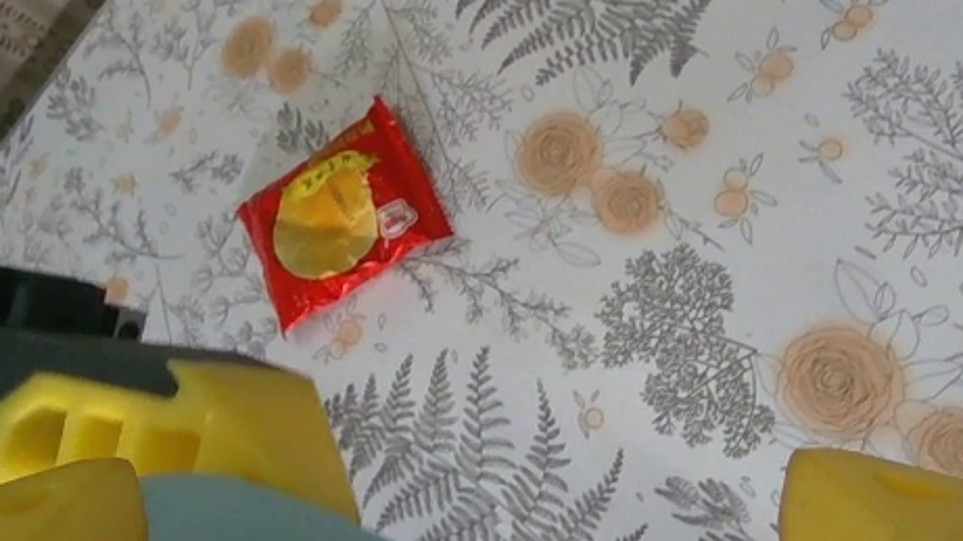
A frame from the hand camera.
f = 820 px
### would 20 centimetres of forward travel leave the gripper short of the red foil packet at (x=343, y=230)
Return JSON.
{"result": true}

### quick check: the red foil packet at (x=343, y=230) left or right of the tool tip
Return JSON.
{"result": "left"}

